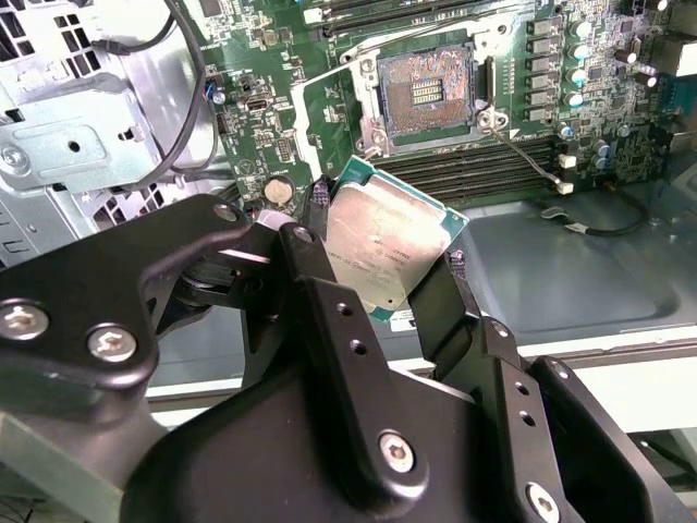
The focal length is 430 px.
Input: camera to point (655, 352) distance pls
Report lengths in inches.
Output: I'd say 7.8 inches.
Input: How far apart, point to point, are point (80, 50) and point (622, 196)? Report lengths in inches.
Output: The distance is about 14.2 inches.
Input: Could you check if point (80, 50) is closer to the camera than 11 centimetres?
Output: nope
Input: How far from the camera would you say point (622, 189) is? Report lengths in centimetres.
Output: Roughly 30.4 centimetres.
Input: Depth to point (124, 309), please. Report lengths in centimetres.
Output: Depth: 6.9 centimetres.
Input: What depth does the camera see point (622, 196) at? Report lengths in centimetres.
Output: 28.9 centimetres.
